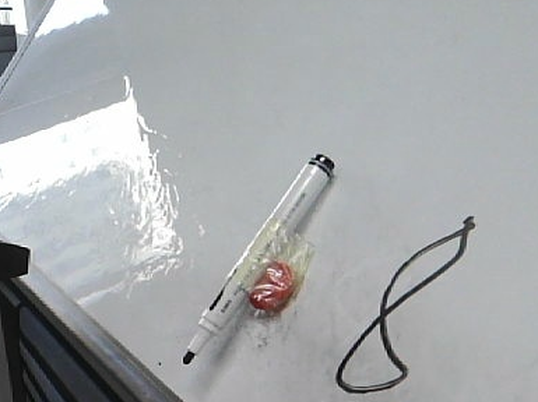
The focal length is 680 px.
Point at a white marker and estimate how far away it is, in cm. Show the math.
Pixel: (316, 175)
Edge pixels: (185, 363), (328, 158)
Size in the image = √((328 - 185)² + (363 - 158)²) = 250 px
Actual size ≈ 14.3 cm
Depth = focal length · actual size / size in the image = 680 · 14.3 / 250 = 38.9 cm
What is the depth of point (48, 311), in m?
0.56
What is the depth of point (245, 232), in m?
0.42
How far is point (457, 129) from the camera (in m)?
0.34
